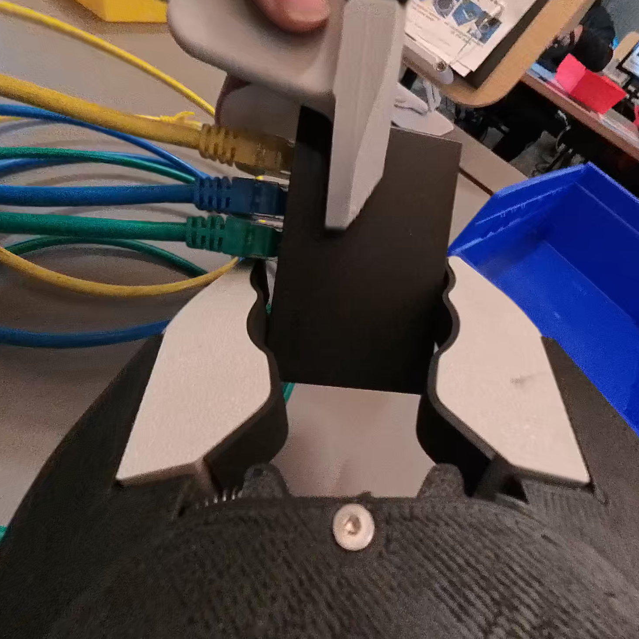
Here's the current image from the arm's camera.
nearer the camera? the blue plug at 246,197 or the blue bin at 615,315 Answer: The blue plug.
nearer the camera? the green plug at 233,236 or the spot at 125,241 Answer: The green plug at 233,236.
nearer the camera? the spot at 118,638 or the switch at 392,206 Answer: The spot at 118,638.
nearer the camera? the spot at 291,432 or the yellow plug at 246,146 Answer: The yellow plug at 246,146.
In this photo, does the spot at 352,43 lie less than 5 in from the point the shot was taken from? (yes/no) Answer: Yes.
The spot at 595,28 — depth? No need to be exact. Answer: 56 in.
